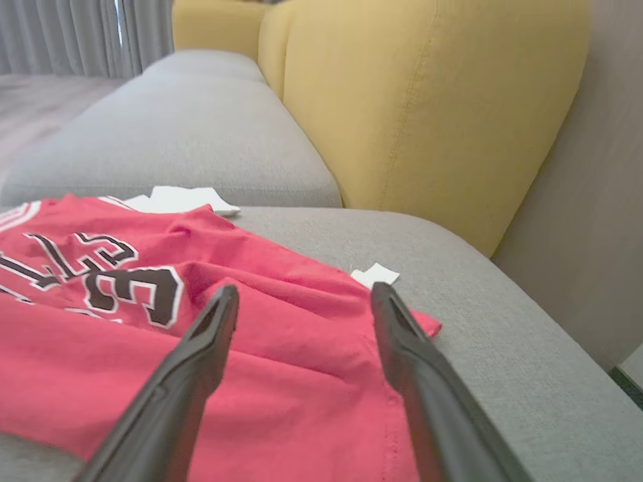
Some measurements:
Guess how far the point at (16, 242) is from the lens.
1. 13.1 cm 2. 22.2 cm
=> 2.
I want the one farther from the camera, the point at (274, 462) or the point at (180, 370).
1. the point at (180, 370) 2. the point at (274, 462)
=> 2.
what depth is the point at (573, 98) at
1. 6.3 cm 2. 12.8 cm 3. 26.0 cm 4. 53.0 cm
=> 4.
